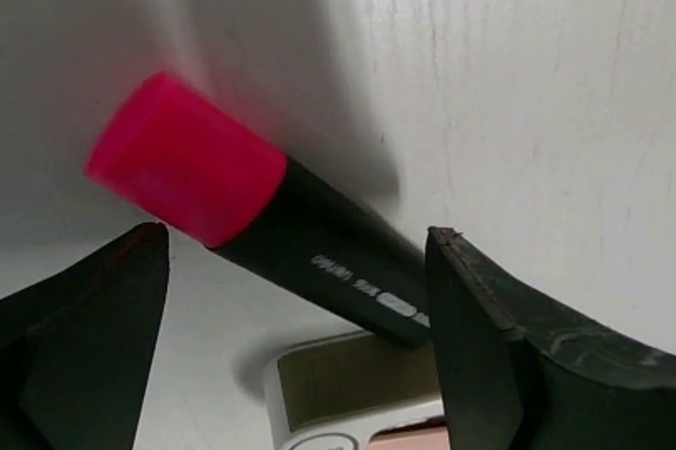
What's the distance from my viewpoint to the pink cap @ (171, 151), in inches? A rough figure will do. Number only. 5
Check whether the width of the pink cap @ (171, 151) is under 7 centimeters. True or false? true
